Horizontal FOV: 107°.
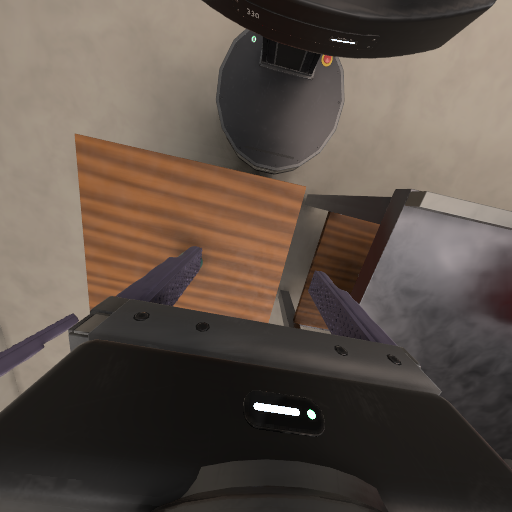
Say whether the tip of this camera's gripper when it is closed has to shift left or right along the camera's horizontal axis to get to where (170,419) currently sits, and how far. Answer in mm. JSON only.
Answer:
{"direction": "left", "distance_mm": 18}

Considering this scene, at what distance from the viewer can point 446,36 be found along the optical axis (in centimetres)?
28.0

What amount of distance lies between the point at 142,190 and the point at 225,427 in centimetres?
61.6

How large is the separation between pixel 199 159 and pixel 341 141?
0.87 meters

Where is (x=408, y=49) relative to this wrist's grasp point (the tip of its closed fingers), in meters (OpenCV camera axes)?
(0.241, -0.342, 0.112)

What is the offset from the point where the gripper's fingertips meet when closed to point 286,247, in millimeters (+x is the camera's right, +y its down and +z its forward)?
(92, -40, 390)

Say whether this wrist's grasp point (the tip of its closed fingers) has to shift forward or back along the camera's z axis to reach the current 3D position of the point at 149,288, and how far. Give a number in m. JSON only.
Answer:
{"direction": "back", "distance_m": 0.088}

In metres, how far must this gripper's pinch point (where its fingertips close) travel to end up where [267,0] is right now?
0.35

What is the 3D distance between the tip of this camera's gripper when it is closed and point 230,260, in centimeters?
41.3

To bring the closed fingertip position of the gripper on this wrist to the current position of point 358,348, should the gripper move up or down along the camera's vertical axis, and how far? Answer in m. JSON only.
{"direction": "down", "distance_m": 0.021}

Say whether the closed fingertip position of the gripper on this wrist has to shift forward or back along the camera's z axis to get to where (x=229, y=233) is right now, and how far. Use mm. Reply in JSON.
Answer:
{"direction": "forward", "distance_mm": 377}

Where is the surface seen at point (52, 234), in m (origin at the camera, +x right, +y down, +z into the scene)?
(-1.433, -0.151, 1.320)

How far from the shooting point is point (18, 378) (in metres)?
1.76

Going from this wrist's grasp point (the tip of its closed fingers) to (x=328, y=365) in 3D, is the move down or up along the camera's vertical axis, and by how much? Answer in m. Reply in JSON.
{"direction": "down", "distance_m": 0.021}

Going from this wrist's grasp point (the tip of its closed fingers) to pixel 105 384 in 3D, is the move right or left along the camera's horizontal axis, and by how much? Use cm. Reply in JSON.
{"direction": "left", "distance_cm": 3.4}

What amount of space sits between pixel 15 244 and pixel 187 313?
2.13 meters

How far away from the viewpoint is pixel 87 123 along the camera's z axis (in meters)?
1.10

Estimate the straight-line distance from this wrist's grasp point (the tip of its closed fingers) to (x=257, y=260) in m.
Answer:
0.40

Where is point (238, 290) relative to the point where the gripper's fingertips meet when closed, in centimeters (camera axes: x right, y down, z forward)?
(-6.0, 10.1, 43.9)

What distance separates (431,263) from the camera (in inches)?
17.38
